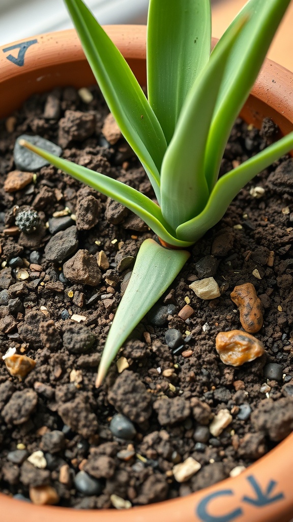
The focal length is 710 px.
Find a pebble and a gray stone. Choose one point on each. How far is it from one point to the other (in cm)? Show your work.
Pebble: pixel (237, 347), depth ≈ 27.9 cm
Gray stone: pixel (31, 157), depth ≈ 33.7 cm
Offset in the image plane ≈ 12.3 cm
Depth offset = 33.7 − 27.9 = 5.8 cm
Total distance = √(offset in the image plane² + depth offset²) = √(12.3² + 5.8²) = 13.6 cm
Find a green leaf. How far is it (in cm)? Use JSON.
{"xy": [193, 140], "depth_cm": 24.1}
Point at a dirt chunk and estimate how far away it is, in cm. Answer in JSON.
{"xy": [130, 397], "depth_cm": 26.4}
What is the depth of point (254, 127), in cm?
34.1
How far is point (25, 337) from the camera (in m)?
0.286
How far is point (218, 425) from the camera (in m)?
0.266
